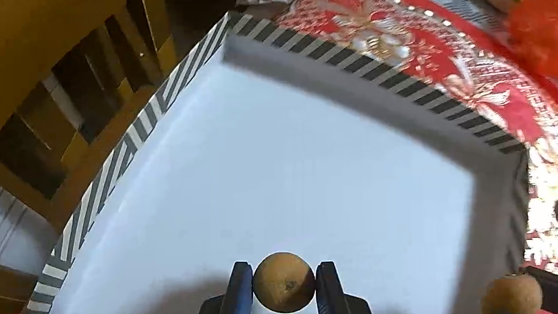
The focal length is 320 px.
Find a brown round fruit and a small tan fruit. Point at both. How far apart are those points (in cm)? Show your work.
Brown round fruit: at (282, 280), depth ≈ 11.4 cm
Small tan fruit: at (512, 294), depth ≈ 9.5 cm
Difference in the image plane ≈ 9.0 cm
Depth difference = 11.4 − 9.5 = 1.9 cm
Total distance = √(difference in the image plane² + depth difference²) = √(9.0² + 1.9²) = 9.2 cm
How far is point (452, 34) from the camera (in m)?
0.264
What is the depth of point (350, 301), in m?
0.095
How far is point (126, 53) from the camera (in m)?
0.536
